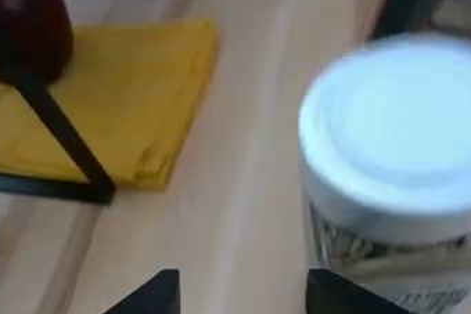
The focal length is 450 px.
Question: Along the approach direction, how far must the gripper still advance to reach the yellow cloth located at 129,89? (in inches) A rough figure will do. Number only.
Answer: 7

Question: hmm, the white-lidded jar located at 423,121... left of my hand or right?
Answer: right

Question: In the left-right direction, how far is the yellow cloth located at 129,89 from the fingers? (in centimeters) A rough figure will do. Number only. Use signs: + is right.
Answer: -5

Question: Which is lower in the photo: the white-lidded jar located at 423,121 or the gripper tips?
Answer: the gripper tips

